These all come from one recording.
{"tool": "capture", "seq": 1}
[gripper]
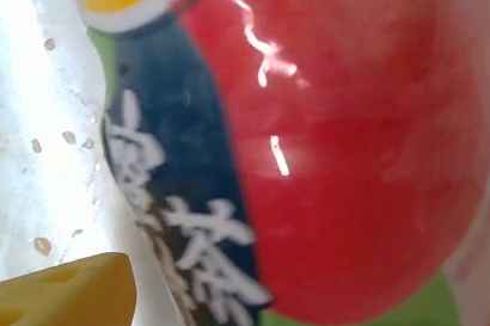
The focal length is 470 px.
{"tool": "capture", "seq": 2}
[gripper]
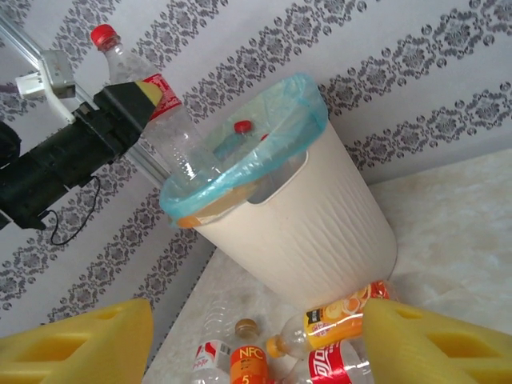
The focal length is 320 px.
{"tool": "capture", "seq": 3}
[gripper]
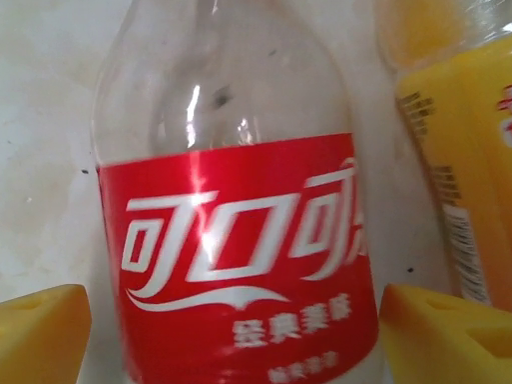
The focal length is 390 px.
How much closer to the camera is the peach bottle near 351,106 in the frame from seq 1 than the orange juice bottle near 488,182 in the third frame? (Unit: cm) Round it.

5

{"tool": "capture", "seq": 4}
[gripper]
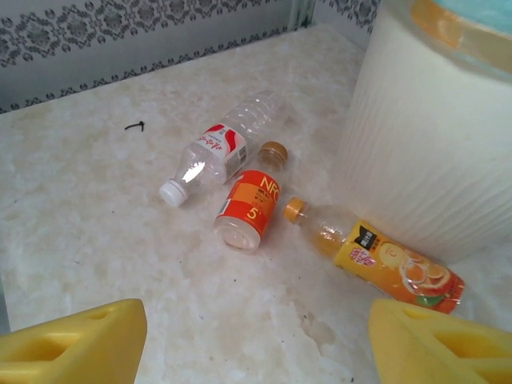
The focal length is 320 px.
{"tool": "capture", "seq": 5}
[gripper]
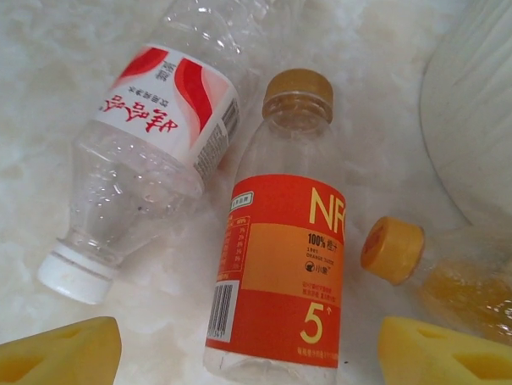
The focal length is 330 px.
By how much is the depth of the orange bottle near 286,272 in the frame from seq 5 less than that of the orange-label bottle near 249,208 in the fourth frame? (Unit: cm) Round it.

22

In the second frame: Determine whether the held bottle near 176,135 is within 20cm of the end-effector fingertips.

No.

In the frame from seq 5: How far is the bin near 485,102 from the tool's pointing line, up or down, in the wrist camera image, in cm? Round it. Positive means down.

-5

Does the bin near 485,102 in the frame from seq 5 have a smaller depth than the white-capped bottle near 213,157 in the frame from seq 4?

Yes.

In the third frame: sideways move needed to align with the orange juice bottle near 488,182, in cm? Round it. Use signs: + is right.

7

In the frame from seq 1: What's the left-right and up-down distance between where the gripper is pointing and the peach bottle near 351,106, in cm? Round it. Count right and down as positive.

0, -5

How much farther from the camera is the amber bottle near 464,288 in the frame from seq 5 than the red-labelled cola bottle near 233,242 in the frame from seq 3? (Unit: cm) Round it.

9

